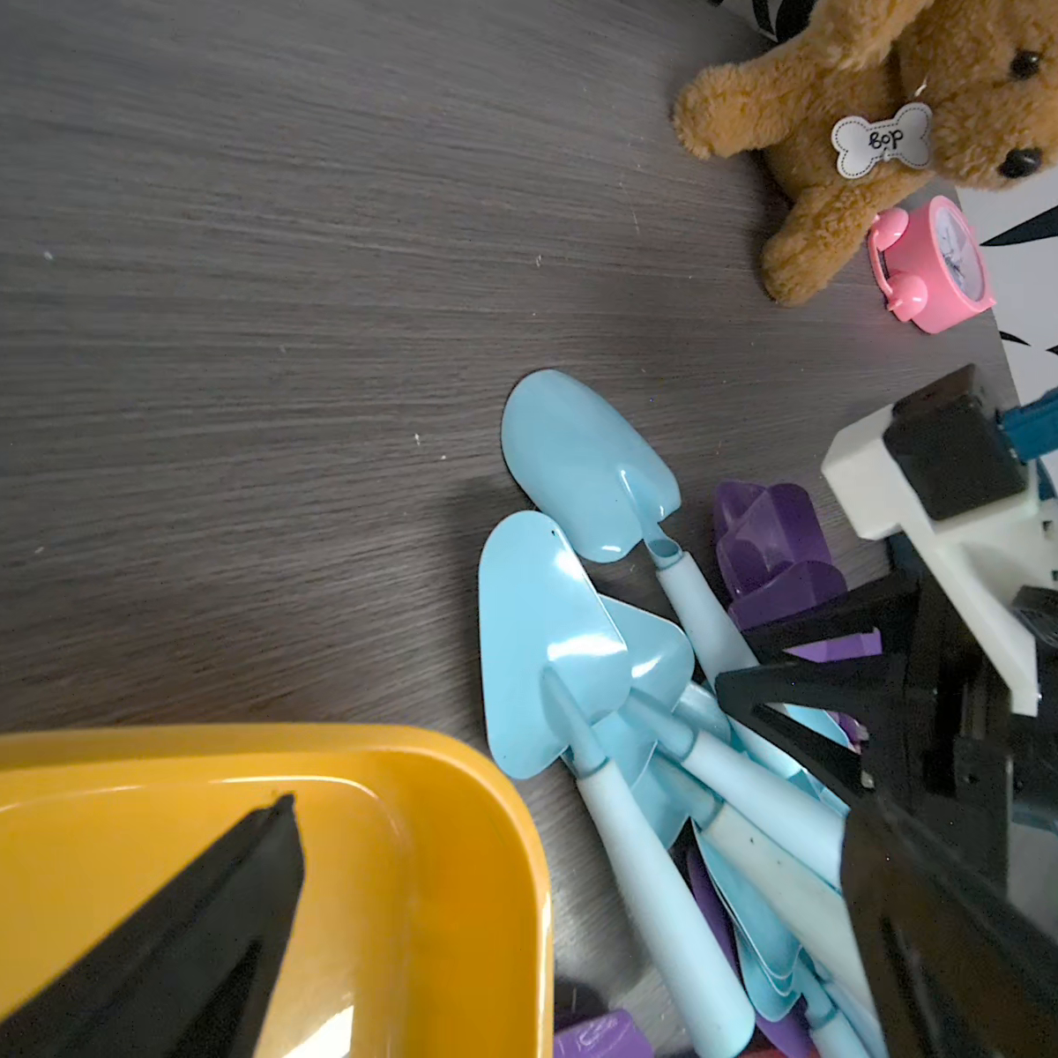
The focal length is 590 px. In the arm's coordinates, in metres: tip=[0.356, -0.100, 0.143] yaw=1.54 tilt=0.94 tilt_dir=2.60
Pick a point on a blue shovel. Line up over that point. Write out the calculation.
Blue shovel: at (554, 648)
Spot straight below the gripper: (351, 779)
Offset right in the image ≈ 0.070 m
Offset up in the image ≈ 0.042 m
Image right, in the arm's axes = (cos(yaw), sin(yaw)) = (cos(1.54), sin(1.54)) = (0.031, 1.000)
Image up, in the arm's axes = (-sin(yaw), cos(yaw)) = (-1.000, 0.031)
Move = offset right × image right + offset up × image up = 0.070 × (0.031, 1.000) + 0.042 × (-1.000, 0.031) = (-0.040, 0.071) m
Target = tip + move = (0.356, -0.100) + (-0.040, 0.071) = (0.316, -0.029) m
Length of the move = √((-0.040)² + 0.071²) = 0.081 m
Already lined up (within 0.02 m)? 0.081 ≥ 0.02, so no
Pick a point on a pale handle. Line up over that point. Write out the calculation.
Pale handle: at (712, 1004)
Spot straight below the gripper: (351, 779)
Offset right in the image ≈ 0.116 m
Offset up in the image ≈ -0.068 m
Image right, in the arm's axes = (cos(yaw), sin(yaw)) = (cos(1.54), sin(1.54)) = (0.031, 1.000)
Image up, in the arm's axes = (-sin(yaw), cos(yaw)) = (-1.000, 0.031)
Move = offset right × image right + offset up × image up = 0.116 × (0.031, 1.000) + (-0.068) × (-1.000, 0.031) = (0.072, 0.114) m
Target = tip + move = (0.356, -0.100) + (0.072, 0.114) = (0.428, 0.014) m
Length of the move = √(0.072² + 0.114²) = 0.135 m
Already lined up (within 0.02 m)? 0.135 ≥ 0.02, so no
